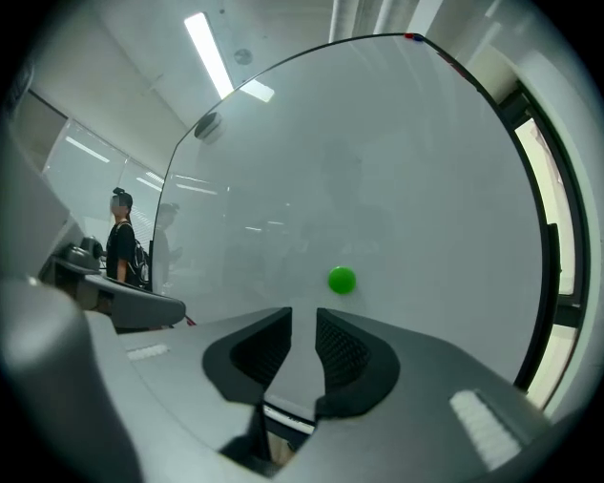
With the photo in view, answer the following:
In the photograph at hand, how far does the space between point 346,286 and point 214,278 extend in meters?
0.251

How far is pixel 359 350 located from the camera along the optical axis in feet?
0.224

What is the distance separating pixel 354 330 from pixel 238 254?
0.686ft

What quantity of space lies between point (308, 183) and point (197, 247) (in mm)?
294

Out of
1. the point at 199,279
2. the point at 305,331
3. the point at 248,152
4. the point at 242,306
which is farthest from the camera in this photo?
the point at 199,279

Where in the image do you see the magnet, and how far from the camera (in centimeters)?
(343, 281), 15.1 centimeters

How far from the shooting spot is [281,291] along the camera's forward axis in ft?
0.617

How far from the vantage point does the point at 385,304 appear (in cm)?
13.1

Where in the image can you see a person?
[121, 241]

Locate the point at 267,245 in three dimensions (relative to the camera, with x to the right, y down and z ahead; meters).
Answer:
(-0.050, 0.006, 0.204)

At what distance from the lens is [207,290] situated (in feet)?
0.879

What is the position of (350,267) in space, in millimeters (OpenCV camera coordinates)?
(53, 29, 152)

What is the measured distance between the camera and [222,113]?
0.361 meters

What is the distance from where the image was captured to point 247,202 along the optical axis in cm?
23.3

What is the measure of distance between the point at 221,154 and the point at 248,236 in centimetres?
25.3

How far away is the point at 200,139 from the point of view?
1.280 ft

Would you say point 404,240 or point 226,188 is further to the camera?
point 226,188

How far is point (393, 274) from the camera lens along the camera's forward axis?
0.432 ft

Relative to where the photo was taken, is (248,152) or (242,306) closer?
(242,306)
